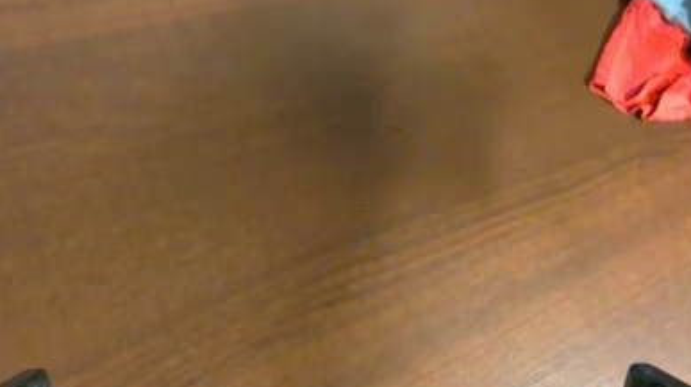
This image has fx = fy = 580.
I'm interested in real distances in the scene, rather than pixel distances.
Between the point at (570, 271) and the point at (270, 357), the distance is 266 millimeters.
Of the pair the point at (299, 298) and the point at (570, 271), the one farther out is the point at (570, 271).
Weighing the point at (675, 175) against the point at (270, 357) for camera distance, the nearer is the point at (270, 357).
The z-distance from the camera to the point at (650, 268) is 518 millimeters.
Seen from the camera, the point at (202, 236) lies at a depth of 399 millimeters.
